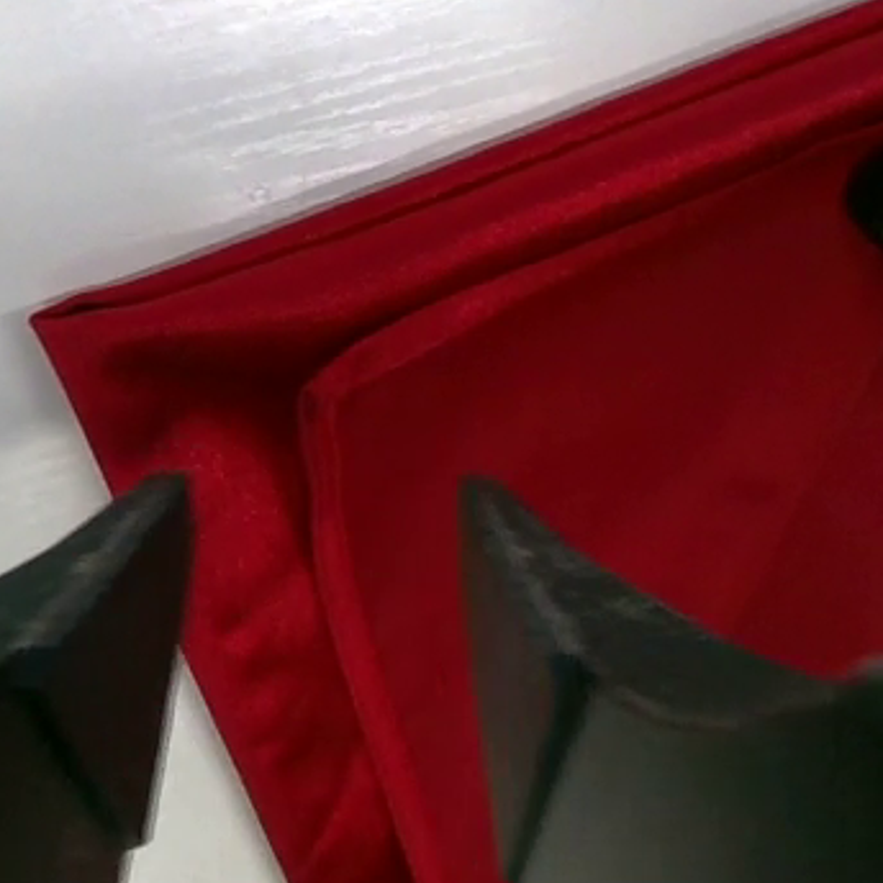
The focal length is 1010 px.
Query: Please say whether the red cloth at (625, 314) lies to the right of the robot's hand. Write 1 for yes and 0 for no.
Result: 1
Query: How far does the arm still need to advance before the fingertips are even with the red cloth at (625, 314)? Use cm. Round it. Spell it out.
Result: Six centimetres
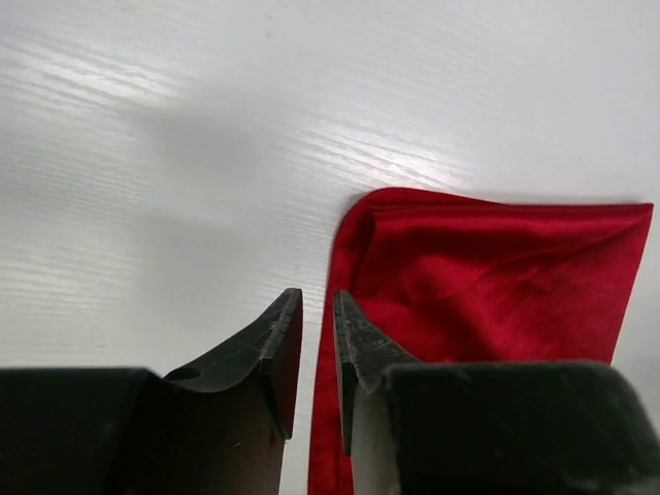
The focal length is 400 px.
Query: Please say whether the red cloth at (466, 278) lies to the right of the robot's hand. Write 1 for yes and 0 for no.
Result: 1
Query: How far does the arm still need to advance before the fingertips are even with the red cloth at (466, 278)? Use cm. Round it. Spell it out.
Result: Seven centimetres
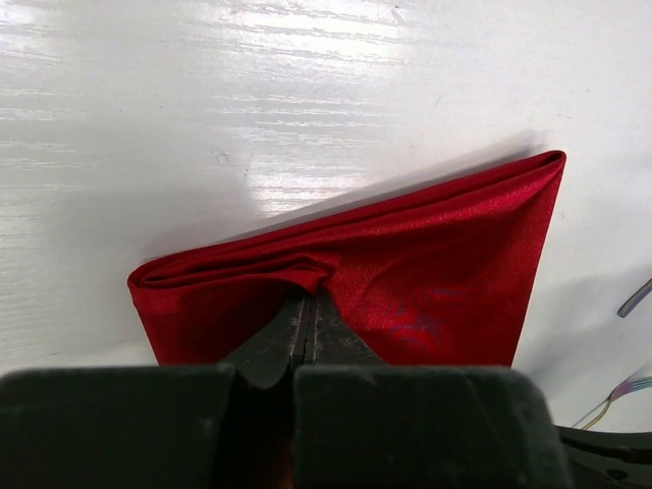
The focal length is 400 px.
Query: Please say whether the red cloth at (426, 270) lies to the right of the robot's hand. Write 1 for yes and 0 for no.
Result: 1
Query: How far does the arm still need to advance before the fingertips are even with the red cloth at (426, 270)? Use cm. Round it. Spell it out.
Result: Two centimetres
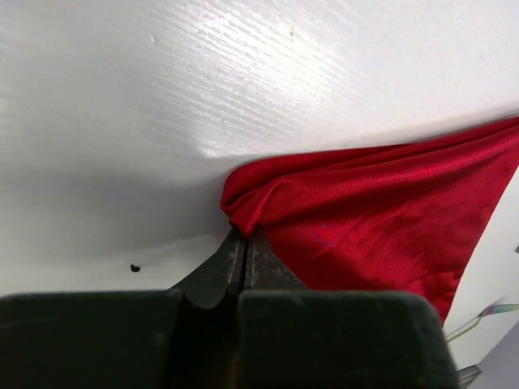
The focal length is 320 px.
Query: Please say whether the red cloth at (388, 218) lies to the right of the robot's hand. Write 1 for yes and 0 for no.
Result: 1
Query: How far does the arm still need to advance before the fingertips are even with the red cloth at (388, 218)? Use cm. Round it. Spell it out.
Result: Four centimetres
